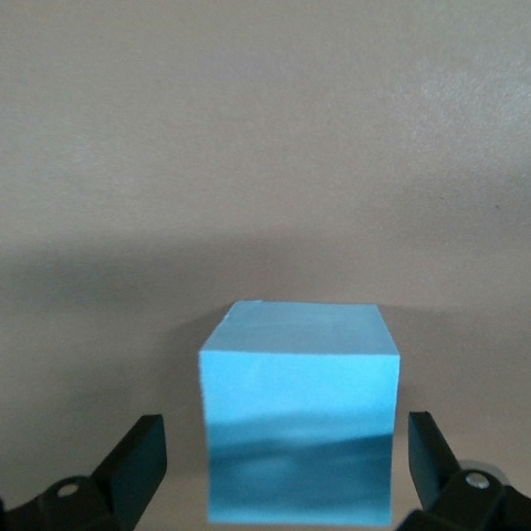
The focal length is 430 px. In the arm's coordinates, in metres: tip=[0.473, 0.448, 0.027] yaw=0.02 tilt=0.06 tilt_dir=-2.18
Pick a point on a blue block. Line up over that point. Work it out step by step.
Blue block: at (299, 376)
Where the gripper would land: (287, 423)
Error right in the image ≈ 0.008 m
Error up in the image ≈ 0.034 m
Image right, in the arm's axes = (cos(yaw), sin(yaw)) = (cos(0.02), sin(0.02)) = (1.000, 0.020)
Image up, in the arm's axes = (-sin(yaw), cos(yaw)) = (-0.020, 1.000)
Move = error right × image right + error up × image up = 0.008 × (1.000, 0.020) + 0.034 × (-0.020, 1.000) = (0.007, 0.034) m
Target = tip + move = (0.473, 0.448) + (0.007, 0.034) = (0.480, 0.482) m
Length of the move = √(0.007² + 0.034²) = 0.035 m
Lined up already (within 0.02 m)? 0.035 ≥ 0.02, so no
